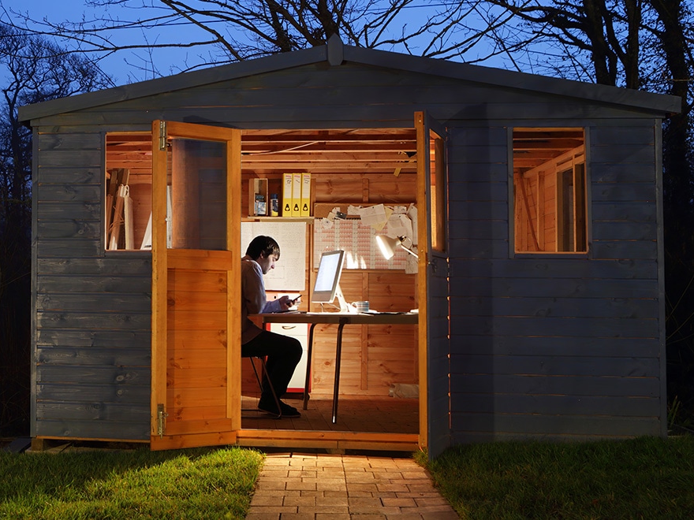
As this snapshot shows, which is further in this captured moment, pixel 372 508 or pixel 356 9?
pixel 356 9

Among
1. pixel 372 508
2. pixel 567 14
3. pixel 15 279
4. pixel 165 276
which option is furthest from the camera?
pixel 567 14

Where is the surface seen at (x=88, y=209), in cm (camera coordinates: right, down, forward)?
(-187, -37, 625)

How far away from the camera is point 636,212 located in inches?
243

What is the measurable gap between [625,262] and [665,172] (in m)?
7.06

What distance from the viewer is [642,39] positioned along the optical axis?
13.0 metres

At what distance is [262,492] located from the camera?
4898mm

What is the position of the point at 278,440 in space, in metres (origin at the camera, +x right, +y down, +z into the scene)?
(-0.47, 1.26, 6.05)

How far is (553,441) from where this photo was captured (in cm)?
610

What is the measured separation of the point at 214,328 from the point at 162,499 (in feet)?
5.29

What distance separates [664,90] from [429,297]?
28.6ft

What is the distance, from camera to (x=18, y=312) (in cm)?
964

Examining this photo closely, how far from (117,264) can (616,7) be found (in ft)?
33.4

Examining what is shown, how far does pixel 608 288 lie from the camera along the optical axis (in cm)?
616

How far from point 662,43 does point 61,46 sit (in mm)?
15877

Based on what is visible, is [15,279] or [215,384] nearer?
[215,384]

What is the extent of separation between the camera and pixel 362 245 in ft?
29.4

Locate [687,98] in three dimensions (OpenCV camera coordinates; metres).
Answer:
(4.85, -2.31, 12.58)

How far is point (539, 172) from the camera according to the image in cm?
810

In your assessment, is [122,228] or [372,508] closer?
[372,508]

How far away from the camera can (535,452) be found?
18.8 feet

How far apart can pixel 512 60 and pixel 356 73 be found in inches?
326

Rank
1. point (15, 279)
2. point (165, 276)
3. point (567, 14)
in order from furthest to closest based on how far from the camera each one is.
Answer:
point (567, 14) → point (15, 279) → point (165, 276)
